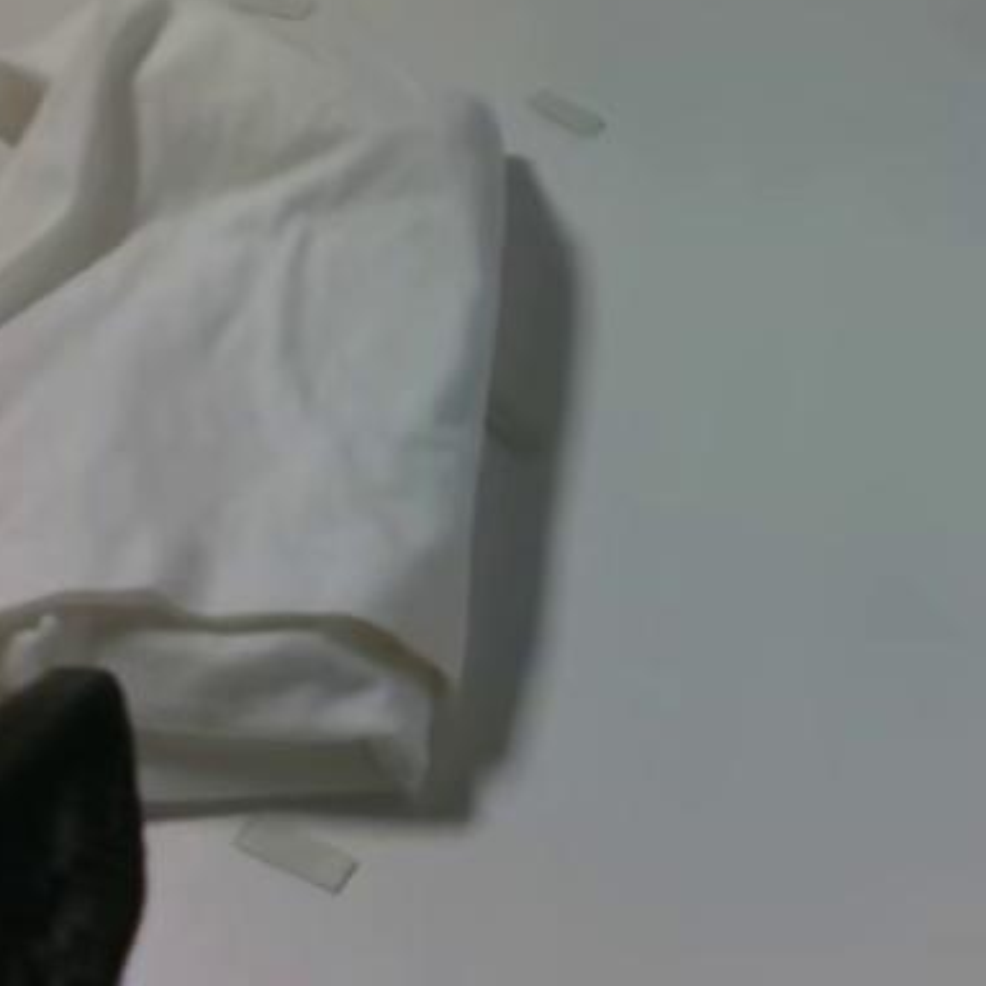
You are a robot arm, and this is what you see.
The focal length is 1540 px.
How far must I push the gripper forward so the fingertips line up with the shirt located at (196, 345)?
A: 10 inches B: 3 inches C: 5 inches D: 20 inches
A
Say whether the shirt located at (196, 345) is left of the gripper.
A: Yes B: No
A
